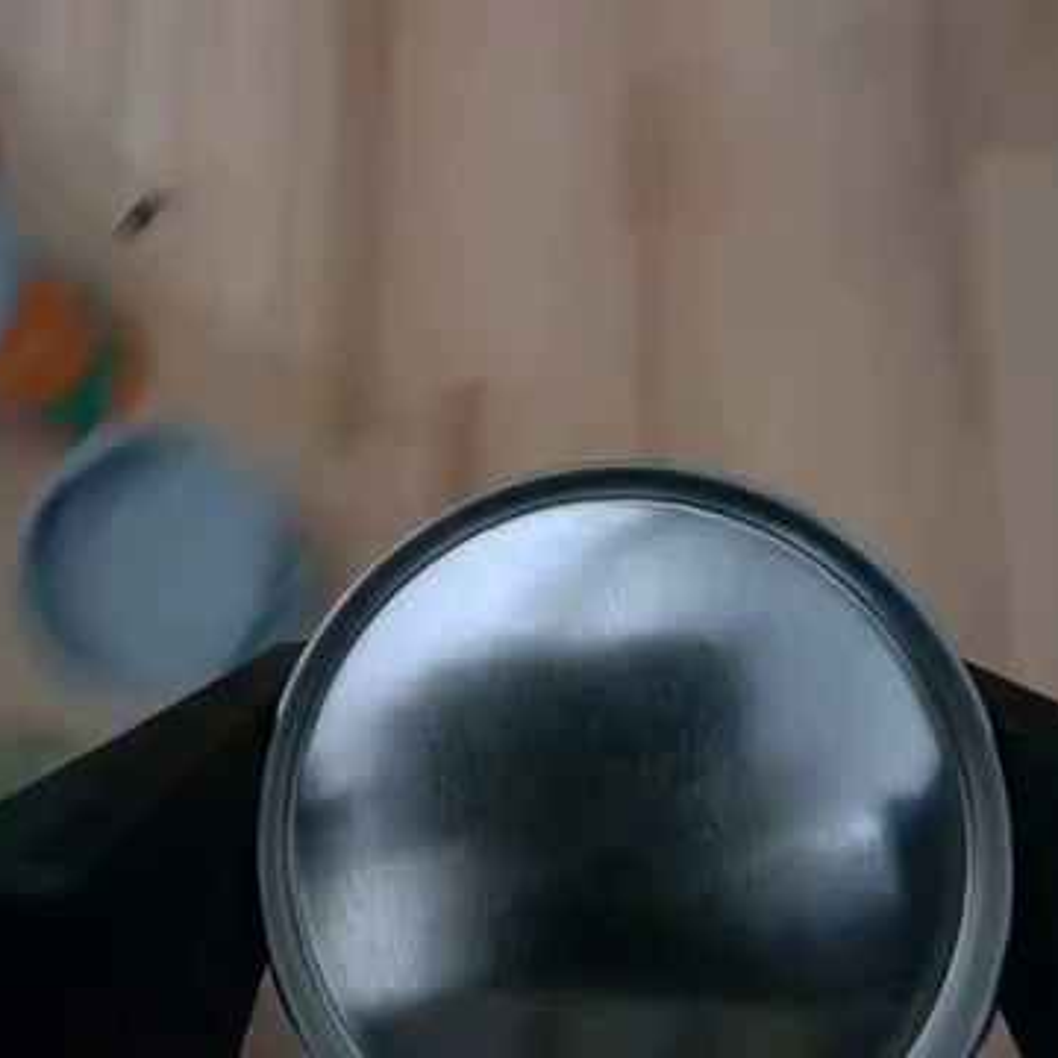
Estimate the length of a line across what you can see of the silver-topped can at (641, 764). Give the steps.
Real size ≈ 6.6 cm
Edges: (271, 764), (997, 764)
Apparent size = 997 − 271 = 726 px
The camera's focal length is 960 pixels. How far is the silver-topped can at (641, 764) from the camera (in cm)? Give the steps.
Depth = focal length × real size / apparent size = 960 × 6.6 / 726 = 8.7 cm
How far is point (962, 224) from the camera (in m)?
0.396
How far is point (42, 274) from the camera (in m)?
0.237
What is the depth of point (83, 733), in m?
0.272
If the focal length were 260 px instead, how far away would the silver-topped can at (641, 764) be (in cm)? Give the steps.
Depth = focal length × real size / apparent size = 260 × 6.6 / 726 = 2.4 cm
